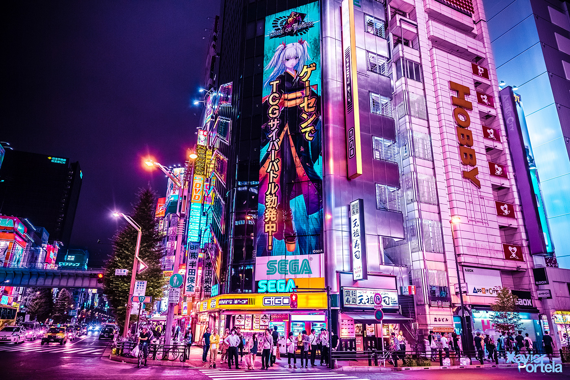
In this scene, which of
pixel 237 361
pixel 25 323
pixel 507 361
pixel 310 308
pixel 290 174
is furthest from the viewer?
pixel 25 323

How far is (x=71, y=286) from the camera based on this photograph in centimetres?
5338

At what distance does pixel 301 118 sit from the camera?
35.3 m

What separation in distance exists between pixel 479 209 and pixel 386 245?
11.5 m

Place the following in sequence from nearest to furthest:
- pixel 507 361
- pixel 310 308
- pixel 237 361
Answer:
1. pixel 237 361
2. pixel 507 361
3. pixel 310 308

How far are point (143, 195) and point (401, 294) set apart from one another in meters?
26.9

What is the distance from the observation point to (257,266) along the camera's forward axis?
3189 centimetres

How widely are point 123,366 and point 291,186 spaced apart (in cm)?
2023

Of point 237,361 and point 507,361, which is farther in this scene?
point 507,361

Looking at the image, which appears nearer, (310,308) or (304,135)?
(310,308)

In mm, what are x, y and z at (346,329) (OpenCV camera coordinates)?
(4754, 10804, 28078)

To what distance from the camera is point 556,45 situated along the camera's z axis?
159 feet

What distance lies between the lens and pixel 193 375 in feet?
47.9

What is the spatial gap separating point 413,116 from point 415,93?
3076 mm

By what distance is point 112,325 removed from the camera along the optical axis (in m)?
75.4

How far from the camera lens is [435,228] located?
33938 millimetres

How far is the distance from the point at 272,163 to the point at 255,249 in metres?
8.22

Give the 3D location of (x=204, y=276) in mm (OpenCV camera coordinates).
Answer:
(-10203, 10897, 45688)

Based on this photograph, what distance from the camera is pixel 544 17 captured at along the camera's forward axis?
163 ft

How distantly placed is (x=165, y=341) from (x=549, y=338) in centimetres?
2490

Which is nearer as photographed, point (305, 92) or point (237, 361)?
point (237, 361)

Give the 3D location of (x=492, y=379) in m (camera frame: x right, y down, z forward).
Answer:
(8.34, 7.59, 14.52)

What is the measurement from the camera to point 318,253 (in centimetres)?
3086
